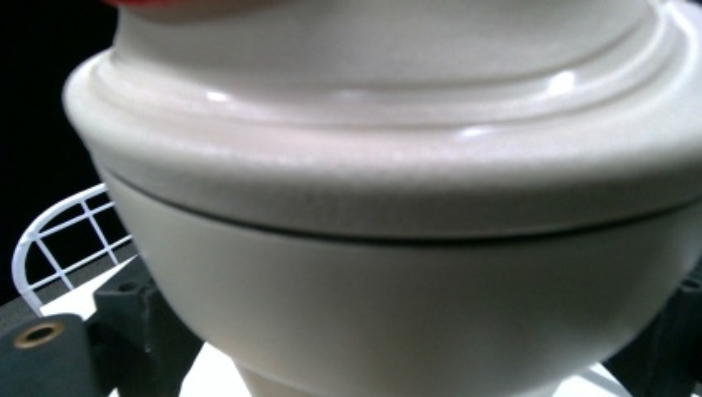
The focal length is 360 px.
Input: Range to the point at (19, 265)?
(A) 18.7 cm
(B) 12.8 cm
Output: (A)
